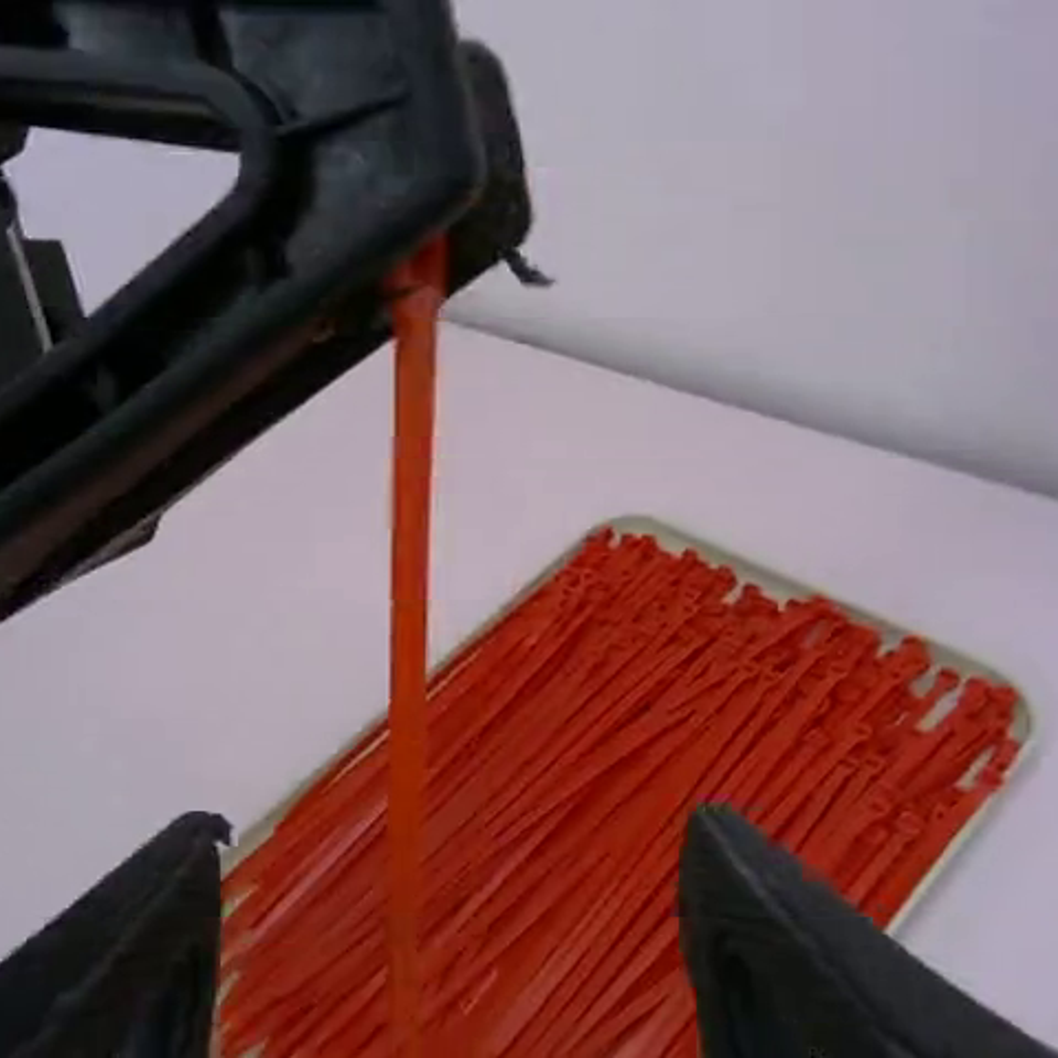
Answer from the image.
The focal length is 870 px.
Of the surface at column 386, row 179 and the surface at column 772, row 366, the surface at column 772, row 366 is lower.
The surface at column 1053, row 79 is 197 mm above the tabletop.
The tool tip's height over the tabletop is 277 mm.
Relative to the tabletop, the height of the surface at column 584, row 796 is 0 mm.
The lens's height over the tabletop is 360 mm.
